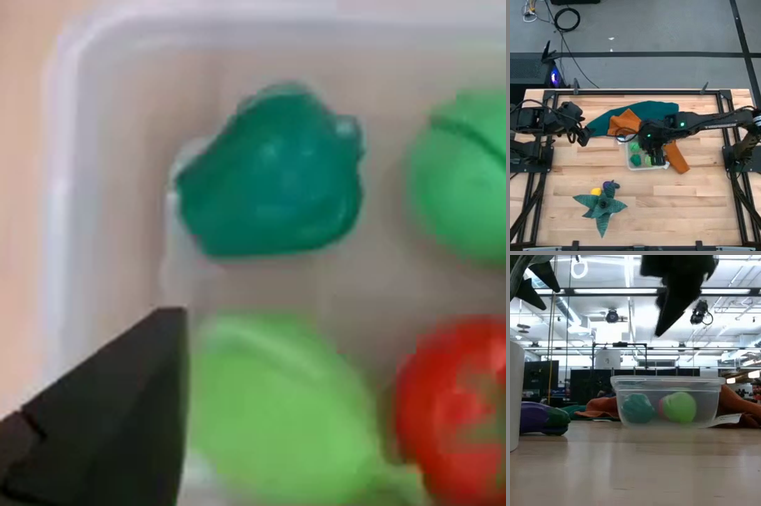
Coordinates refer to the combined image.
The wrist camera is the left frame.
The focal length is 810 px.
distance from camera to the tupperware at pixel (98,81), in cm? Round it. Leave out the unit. 21
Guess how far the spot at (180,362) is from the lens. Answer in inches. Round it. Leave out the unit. 4
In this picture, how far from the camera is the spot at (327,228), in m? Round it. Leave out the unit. 0.24
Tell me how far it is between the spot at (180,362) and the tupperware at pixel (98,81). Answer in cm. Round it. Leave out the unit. 13
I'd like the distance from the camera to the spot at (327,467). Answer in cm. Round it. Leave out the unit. 22
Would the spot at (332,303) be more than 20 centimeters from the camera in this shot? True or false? True.
